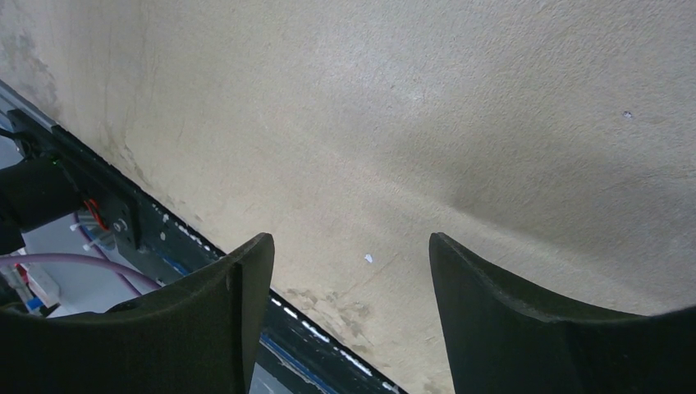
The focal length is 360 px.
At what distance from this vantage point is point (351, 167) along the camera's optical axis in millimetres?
184

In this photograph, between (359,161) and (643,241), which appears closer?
(643,241)

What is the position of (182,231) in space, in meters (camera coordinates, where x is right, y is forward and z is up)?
(-0.153, 0.315, -0.025)

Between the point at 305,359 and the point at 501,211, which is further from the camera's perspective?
the point at 305,359

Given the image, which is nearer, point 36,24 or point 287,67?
point 287,67

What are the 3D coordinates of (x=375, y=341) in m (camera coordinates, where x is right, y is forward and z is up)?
(0.014, 0.247, -0.096)

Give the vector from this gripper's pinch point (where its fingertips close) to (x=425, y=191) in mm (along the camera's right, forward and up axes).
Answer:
(35, 18, 21)

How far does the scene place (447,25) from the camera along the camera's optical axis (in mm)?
130

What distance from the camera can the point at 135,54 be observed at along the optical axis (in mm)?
234

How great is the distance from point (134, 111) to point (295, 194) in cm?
15.6

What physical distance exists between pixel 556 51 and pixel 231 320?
131 mm

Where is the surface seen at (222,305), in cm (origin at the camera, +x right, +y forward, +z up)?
(-3.4, 9.1, -2.6)

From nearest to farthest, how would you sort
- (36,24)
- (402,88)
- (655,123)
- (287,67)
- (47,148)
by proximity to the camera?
(655,123)
(402,88)
(287,67)
(36,24)
(47,148)

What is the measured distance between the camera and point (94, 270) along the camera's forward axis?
0.506 m

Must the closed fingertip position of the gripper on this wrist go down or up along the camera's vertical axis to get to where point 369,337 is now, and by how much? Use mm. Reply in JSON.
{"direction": "down", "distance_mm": 79}

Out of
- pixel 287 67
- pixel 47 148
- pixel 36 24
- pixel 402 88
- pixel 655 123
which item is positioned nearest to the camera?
pixel 655 123

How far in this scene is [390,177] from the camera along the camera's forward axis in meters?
0.175

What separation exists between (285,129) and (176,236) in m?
0.196

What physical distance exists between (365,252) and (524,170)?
0.332 feet

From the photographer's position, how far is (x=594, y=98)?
0.117 meters

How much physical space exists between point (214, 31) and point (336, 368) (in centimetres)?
25.2

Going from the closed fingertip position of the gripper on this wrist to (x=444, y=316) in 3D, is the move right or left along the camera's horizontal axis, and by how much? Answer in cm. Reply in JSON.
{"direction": "right", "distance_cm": 3.3}

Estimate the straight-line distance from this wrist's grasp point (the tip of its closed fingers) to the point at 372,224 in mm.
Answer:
48

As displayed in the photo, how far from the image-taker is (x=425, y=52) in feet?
0.454

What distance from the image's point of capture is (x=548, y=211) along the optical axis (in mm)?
142

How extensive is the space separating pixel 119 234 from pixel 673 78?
1.449ft

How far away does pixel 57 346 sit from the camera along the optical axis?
0.149 feet
